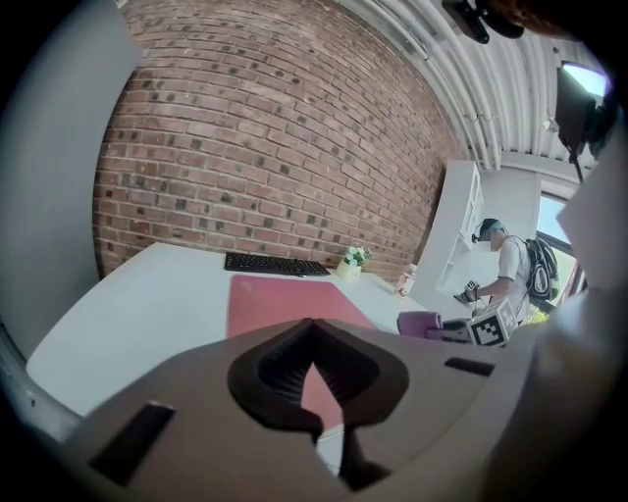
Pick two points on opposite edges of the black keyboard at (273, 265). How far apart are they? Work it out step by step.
Real size ≈ 43.1 cm
Edges: (225, 260), (327, 271)
Size in pixels = √((327 − 225)² + (271 − 260)²) = 103 px
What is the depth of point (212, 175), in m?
0.461
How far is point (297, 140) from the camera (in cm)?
54.2
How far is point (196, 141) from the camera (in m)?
0.389
